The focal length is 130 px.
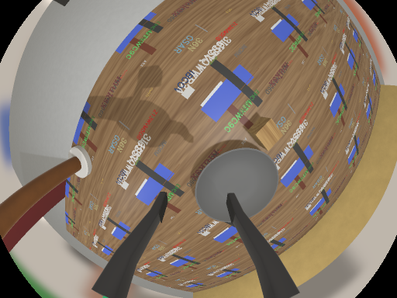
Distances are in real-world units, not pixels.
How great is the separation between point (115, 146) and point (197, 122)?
195 mm

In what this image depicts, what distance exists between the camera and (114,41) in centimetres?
76.4

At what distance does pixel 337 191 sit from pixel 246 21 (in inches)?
26.84

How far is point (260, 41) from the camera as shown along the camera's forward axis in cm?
20.5

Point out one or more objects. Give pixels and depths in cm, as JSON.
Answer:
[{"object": "cube", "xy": [265, 133], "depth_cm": 21.8}, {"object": "bowl", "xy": [239, 178], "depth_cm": 28.6}]

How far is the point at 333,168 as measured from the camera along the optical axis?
29.4 cm

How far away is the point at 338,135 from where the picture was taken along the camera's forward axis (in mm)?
262

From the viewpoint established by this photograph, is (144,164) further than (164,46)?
Yes

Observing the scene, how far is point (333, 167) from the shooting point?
293mm

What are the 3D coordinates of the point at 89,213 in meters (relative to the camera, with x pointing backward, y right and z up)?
(-0.334, -0.395, -0.235)

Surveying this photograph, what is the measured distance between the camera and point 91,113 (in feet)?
0.799

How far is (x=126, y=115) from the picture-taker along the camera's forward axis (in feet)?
0.816

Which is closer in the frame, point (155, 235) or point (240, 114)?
point (240, 114)

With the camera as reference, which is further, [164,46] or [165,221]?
[165,221]

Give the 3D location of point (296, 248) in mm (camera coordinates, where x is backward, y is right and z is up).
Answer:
(-374, 446, -453)

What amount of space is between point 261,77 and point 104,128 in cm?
36.2

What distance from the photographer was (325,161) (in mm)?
286

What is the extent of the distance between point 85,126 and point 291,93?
501mm
